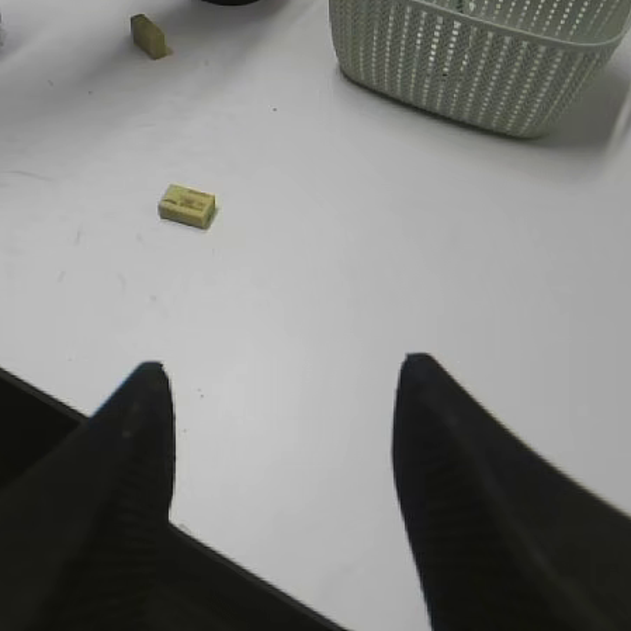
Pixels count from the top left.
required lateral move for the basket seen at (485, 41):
Right
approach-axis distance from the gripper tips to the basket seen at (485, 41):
14 in
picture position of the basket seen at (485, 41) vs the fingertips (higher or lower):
Higher
